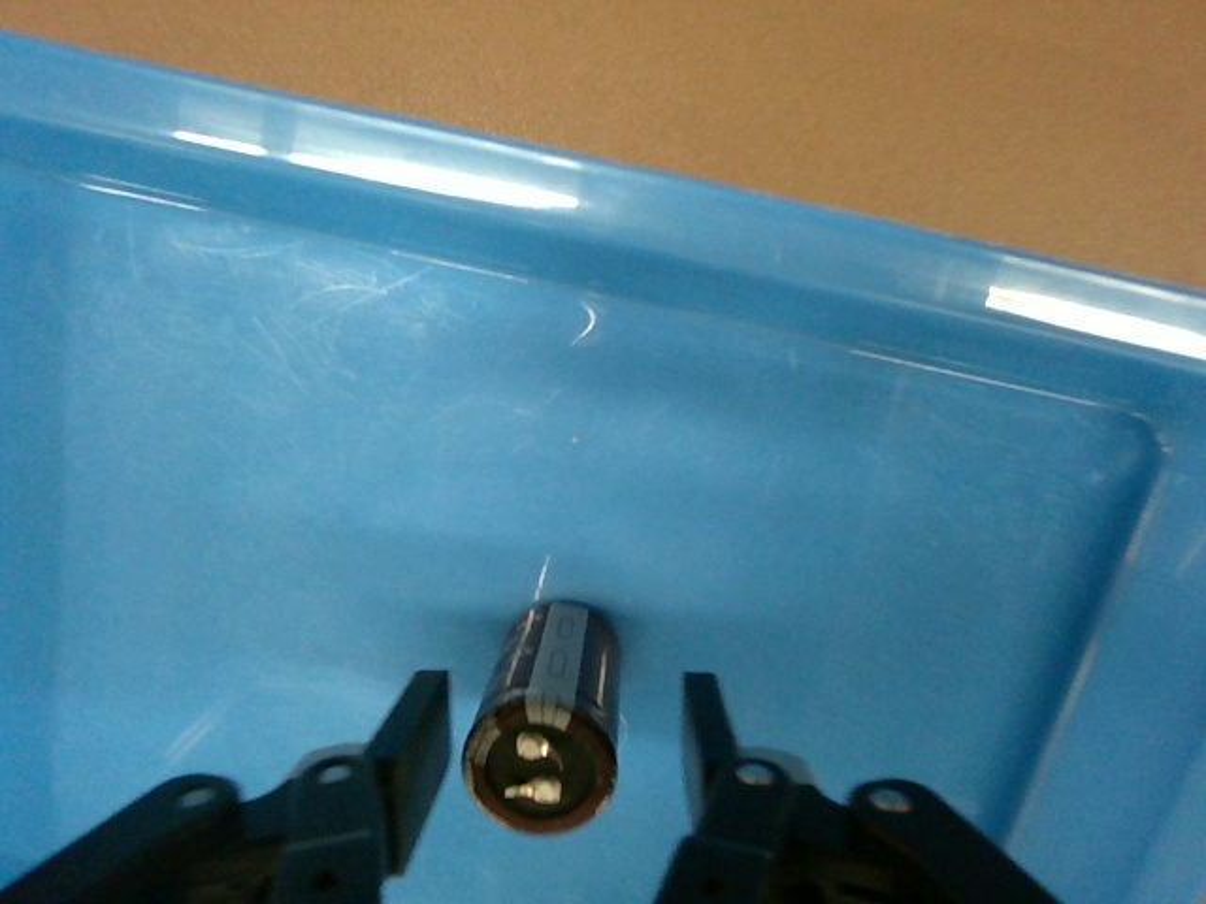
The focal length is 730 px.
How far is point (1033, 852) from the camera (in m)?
0.188
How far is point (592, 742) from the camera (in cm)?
13.6
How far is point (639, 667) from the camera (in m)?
0.185
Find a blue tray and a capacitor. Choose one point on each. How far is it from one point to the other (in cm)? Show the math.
Blue tray: at (905, 360), depth ≈ 16.4 cm
Capacitor: at (547, 707), depth ≈ 13.6 cm
Gap across the image ≈ 10.4 cm
Depth gap = 16.4 − 13.6 = 2.8 cm
Total distance = √(gap across the image² + depth gap²) = √(10.4² + 2.8²) = 10.8 cm
